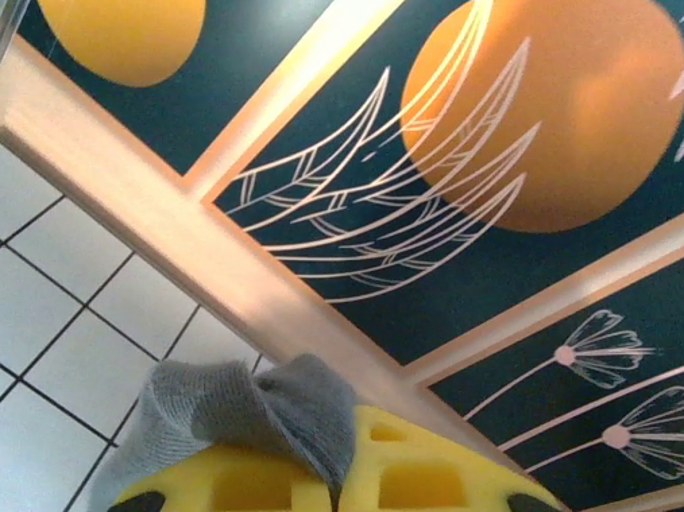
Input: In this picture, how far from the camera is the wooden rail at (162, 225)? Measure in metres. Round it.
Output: 0.62 m
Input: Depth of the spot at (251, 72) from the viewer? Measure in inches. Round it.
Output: 19 in
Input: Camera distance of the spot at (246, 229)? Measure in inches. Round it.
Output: 23 in
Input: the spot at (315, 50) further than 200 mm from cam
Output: yes
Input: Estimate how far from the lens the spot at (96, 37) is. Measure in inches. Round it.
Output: 20 in
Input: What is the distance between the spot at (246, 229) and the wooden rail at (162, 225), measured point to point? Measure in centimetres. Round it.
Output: 10 cm
